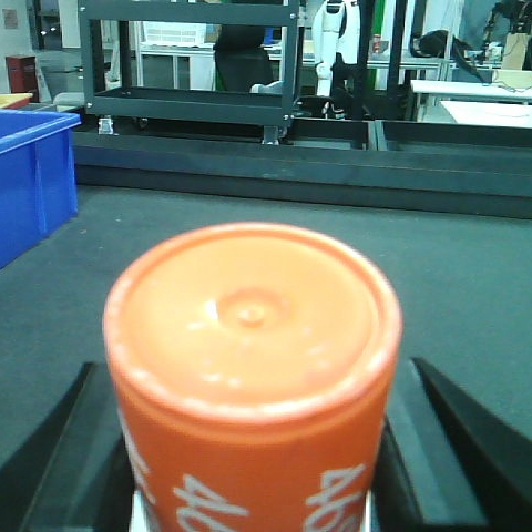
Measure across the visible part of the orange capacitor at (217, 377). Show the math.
Real size ≈ 4.4 cm
Endpoints: (111, 377), (394, 377)
Size in pixels = 394 − 111 = 283 px
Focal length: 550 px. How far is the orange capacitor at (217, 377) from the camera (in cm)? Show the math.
Depth = focal length × real size ÷ size in pixels = 550 × 4.4 ÷ 283 = 8.6 cm
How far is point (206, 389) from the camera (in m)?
0.079
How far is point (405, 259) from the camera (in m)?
0.813
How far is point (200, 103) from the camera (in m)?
1.746
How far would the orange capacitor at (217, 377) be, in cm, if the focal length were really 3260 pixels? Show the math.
Depth = focal length × real size ÷ size in pixels = 3260 × 4.4 ÷ 283 = 50.7 cm
